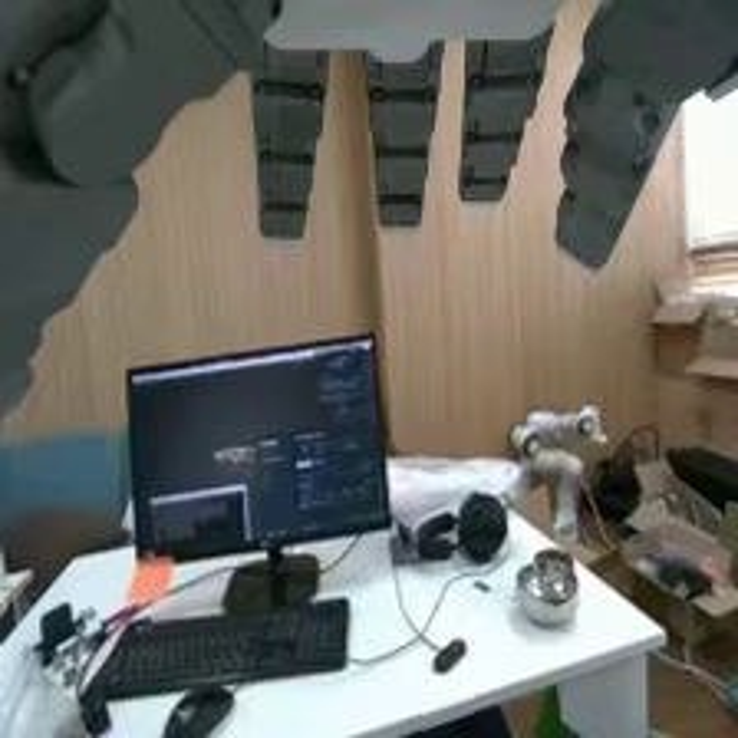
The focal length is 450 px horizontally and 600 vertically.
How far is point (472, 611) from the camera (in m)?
0.853
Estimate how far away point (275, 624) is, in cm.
84.9
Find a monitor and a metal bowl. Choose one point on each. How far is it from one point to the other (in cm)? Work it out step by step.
Monitor: pixel (258, 449), depth ~ 97.5 cm
Metal bowl: pixel (548, 588), depth ~ 81.3 cm
Gap in the image plane ~ 58.9 cm
Depth gap = 97.5 - 81.3 = 16.2 cm
Total distance = sqrt(gap in the image plane**2 + depth gap**2) = sqrt(58.9**2 + 16.2**2) = 61.1 cm
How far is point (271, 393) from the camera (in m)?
0.985
